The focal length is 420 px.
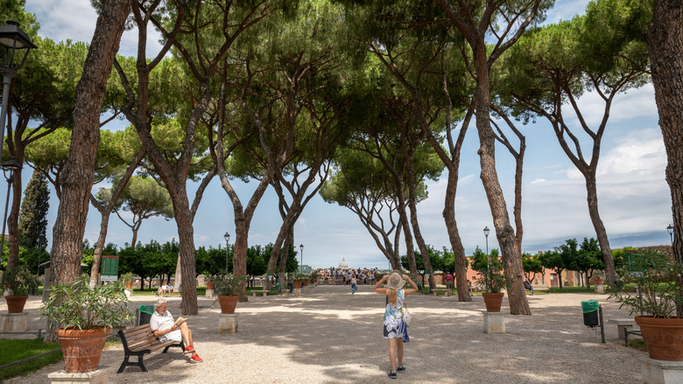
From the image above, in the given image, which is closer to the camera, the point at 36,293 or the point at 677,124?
the point at 677,124

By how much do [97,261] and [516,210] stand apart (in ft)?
58.1

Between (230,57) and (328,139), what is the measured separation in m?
5.99

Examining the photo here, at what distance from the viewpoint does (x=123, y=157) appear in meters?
20.3

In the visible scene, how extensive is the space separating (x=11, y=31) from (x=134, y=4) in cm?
472

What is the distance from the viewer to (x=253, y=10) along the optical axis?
41.1 feet

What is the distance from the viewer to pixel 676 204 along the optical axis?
532 centimetres

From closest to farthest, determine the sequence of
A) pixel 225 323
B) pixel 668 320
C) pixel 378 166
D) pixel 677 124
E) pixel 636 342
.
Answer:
pixel 668 320
pixel 677 124
pixel 636 342
pixel 225 323
pixel 378 166

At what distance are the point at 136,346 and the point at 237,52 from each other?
12.5 meters

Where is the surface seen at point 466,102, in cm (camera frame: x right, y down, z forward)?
(514, -370, 1714)

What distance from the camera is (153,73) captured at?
16359 mm

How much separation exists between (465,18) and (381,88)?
6124mm

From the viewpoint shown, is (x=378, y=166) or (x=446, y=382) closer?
(x=446, y=382)

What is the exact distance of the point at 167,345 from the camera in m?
5.84

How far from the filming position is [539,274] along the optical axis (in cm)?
3900

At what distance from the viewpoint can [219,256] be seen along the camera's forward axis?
2811 cm

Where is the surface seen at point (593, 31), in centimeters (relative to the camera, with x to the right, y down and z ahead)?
(950, -606, 1570)

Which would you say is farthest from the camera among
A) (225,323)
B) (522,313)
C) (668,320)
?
(522,313)

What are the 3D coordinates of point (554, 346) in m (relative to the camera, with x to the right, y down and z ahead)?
(3.39, 2.45, 6.61)

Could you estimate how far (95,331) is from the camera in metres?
3.97

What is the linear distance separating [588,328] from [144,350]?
808cm

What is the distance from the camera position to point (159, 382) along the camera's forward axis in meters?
4.72

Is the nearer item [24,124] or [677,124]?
[677,124]
